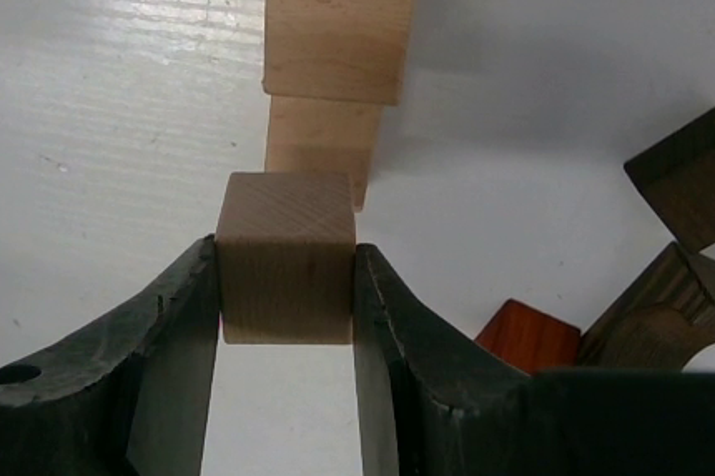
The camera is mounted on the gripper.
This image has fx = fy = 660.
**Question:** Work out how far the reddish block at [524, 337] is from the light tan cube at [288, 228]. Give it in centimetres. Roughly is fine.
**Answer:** It's about 12 cm.

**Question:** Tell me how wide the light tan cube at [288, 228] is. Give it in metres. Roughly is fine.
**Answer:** I'd put it at 0.03 m.

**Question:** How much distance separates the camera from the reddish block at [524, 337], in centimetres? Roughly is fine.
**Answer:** That's 22 cm.

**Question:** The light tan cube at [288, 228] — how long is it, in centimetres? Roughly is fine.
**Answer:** 4 cm or so.

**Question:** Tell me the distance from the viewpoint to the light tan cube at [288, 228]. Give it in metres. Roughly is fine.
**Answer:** The camera is 0.14 m from the light tan cube at [288, 228].

